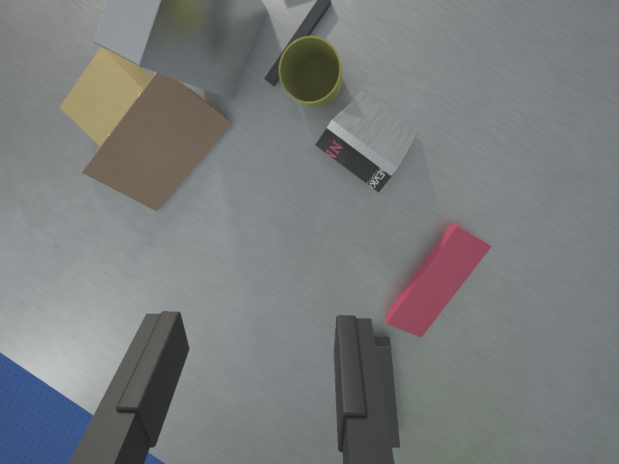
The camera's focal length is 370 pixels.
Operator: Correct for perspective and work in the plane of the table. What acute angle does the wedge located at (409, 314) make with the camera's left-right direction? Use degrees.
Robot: about 60°
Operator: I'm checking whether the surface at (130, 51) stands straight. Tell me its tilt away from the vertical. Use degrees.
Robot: about 90°
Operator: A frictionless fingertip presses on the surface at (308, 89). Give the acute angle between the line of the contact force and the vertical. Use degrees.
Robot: about 0°
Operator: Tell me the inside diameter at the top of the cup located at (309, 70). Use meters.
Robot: about 0.052 meters
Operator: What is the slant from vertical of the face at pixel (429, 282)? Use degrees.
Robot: about 65°
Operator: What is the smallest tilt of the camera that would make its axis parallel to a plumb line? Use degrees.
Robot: about 15°
